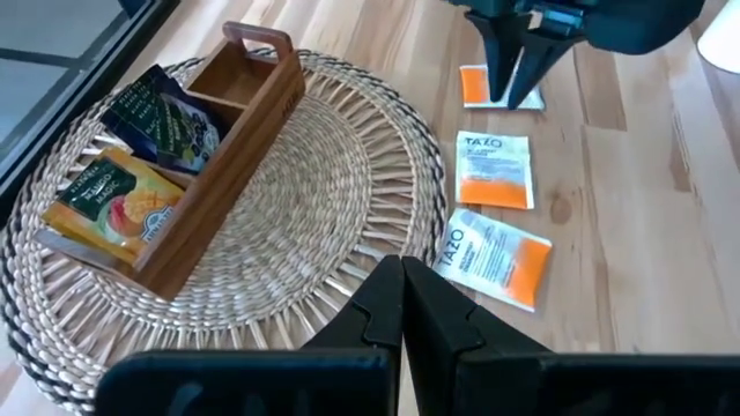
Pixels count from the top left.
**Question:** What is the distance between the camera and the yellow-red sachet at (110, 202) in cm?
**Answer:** 25.6 cm.

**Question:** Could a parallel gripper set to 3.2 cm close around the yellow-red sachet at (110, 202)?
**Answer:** Nope.

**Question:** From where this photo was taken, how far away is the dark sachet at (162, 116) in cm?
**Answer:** 27.6 cm.

